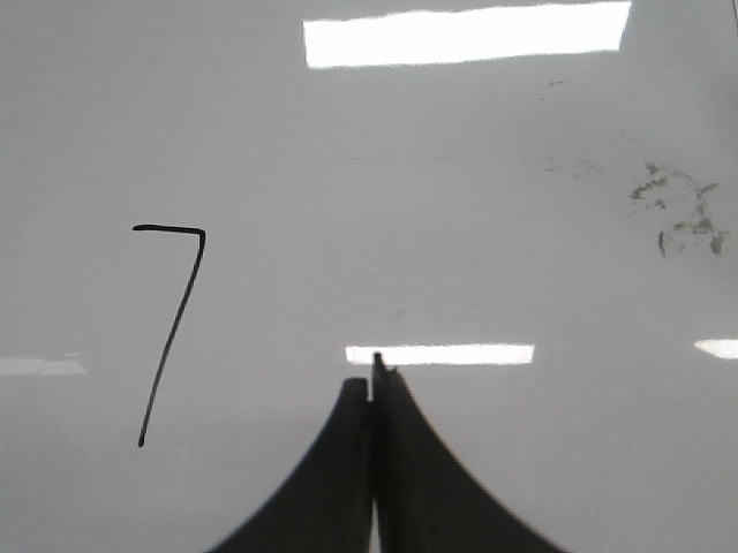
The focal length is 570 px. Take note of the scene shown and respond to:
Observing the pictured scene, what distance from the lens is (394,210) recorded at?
0.35 metres

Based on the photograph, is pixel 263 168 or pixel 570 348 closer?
pixel 570 348

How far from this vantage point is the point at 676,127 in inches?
14.01

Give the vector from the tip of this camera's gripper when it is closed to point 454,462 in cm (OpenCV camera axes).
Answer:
(1.0, -0.4, -3.6)

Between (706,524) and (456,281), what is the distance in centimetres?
18.3

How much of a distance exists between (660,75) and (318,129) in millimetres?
220

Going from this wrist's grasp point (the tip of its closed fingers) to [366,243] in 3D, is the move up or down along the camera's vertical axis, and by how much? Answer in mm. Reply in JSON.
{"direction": "up", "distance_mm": 44}

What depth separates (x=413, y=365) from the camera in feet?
1.08

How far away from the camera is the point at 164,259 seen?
350 millimetres

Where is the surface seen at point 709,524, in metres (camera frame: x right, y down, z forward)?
(0.182, 0.138, 0.302)

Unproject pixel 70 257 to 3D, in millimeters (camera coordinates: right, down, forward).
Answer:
(-182, -4, 353)

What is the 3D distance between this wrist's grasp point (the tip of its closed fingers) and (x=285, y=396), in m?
0.22

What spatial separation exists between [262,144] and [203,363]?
0.14 metres

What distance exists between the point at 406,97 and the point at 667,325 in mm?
208

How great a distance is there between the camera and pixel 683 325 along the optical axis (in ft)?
1.07

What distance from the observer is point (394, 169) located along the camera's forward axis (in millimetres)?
357

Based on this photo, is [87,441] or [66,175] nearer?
[87,441]

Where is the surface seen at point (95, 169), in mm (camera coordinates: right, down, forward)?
(-173, -60, 366)

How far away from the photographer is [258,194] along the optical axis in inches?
14.08

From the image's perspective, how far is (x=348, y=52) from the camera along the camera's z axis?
376 millimetres

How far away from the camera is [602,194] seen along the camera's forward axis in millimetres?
348

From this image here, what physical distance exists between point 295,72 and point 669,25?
245 mm

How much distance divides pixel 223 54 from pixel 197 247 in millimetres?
132

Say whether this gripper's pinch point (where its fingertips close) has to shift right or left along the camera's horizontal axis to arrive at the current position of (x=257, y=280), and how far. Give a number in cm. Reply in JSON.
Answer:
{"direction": "left", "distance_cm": 6.8}
